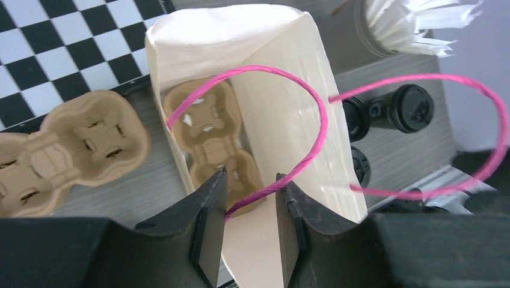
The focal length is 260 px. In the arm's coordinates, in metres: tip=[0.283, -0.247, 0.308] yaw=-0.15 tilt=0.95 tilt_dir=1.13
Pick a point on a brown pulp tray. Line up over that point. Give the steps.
Brown pulp tray: pixel (89, 146)
Going straight down, the gripper lands at: (187, 160)
Error right in the image ≈ -0.131 m
Error up in the image ≈ 0.021 m
Image right, in the arm's axes = (cos(yaw), sin(yaw)) = (cos(-0.15), sin(-0.15)) = (0.989, -0.149)
Image up, in the arm's axes = (-sin(yaw), cos(yaw)) = (0.149, 0.989)
Move = error right × image right + error up × image up = -0.131 × (0.989, -0.149) + 0.021 × (0.149, 0.989) = (-0.126, 0.040) m
New position = tip + move = (0.283, -0.247) + (-0.126, 0.040) = (0.157, -0.207) m
Length of the move = √((-0.126)² + 0.040²) = 0.132 m
Lined up before the move (within 0.02 m)? 0.132 ≥ 0.02, so no
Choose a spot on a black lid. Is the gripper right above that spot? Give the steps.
Black lid: pixel (362, 165)
Going straight down, the gripper lands at: (187, 160)
Error right in the image ≈ 0.260 m
Error up in the image ≈ -0.007 m
Image right, in the arm's axes = (cos(yaw), sin(yaw)) = (cos(-0.15), sin(-0.15)) = (0.989, -0.149)
Image up, in the arm's axes = (-sin(yaw), cos(yaw)) = (0.149, 0.989)
Move = error right × image right + error up × image up = 0.260 × (0.989, -0.149) + (-0.007) × (0.149, 0.989) = (0.256, -0.046) m
New position = tip + move = (0.283, -0.247) + (0.256, -0.046) = (0.539, -0.293) m
Length of the move = √(0.256² + (-0.046)²) = 0.260 m
Lined up (within 0.02 m)? 0.260 ≥ 0.02, so no
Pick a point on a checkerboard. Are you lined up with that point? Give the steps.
Checkerboard: pixel (73, 50)
Going straight down, the gripper lands at: (187, 160)
Error right in the image ≈ -0.153 m
Error up in the image ≈ 0.150 m
Image right, in the arm's axes = (cos(yaw), sin(yaw)) = (cos(-0.15), sin(-0.15)) = (0.989, -0.149)
Image up, in the arm's axes = (-sin(yaw), cos(yaw)) = (0.149, 0.989)
Move = error right × image right + error up × image up = -0.153 × (0.989, -0.149) + 0.150 × (0.149, 0.989) = (-0.129, 0.171) m
New position = tip + move = (0.283, -0.247) + (-0.129, 0.171) = (0.154, -0.076) m
Length of the move = √((-0.129)² + 0.171²) = 0.214 m
Lined up (within 0.02 m)? 0.214 ≥ 0.02, so no
